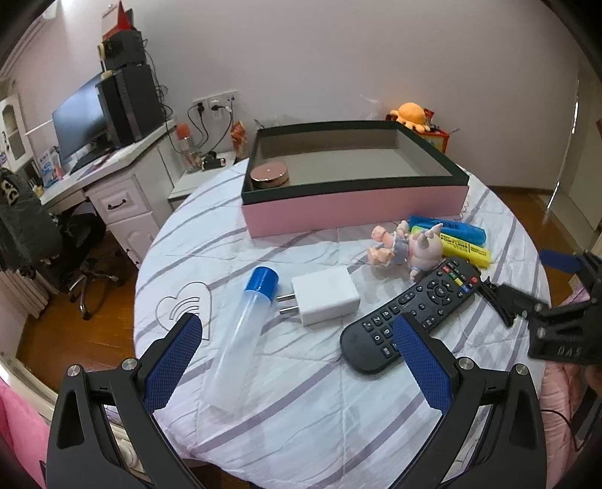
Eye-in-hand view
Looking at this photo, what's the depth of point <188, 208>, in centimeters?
32.2 centimeters
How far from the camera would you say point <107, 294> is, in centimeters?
110.1 centimeters
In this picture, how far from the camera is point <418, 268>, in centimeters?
19.4 centimeters
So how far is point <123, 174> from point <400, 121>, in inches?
49.5 inches
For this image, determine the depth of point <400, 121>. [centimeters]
95.4 centimeters
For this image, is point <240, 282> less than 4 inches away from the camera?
No
